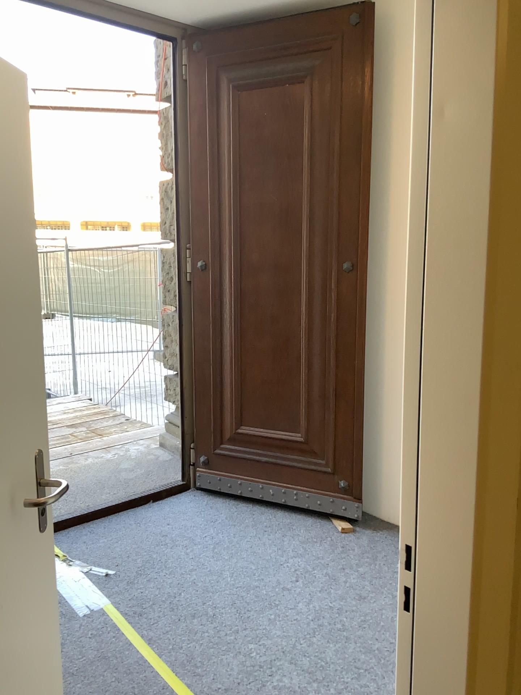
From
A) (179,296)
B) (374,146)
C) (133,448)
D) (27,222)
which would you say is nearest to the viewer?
(27,222)

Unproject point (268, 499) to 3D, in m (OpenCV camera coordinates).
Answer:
(0.06, 1.00, 3.63)

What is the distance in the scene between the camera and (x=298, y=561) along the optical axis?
2.97m

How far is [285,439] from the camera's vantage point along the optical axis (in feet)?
11.5

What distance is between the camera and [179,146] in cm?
357

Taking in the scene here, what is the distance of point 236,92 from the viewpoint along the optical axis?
336 cm

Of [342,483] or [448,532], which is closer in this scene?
[448,532]

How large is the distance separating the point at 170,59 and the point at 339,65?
3.57ft

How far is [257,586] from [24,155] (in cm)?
222

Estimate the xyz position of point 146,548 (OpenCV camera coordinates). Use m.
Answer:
(-0.61, 1.12, 3.11)

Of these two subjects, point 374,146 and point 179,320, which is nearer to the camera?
point 374,146

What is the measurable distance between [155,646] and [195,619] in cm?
24

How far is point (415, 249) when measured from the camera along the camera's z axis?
967 mm

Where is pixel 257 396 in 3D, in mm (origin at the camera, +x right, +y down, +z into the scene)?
(-10, 349, 3564)

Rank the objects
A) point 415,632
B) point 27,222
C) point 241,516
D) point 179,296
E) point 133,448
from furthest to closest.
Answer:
1. point 133,448
2. point 179,296
3. point 241,516
4. point 27,222
5. point 415,632

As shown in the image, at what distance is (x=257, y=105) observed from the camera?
332 cm

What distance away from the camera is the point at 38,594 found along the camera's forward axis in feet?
4.79

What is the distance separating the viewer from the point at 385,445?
3.40 m

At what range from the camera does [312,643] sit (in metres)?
2.34

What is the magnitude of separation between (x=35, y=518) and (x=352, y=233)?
227 centimetres

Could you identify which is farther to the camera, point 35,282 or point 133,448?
point 133,448

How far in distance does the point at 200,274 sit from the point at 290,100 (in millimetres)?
1150

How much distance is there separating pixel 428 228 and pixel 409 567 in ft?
1.94
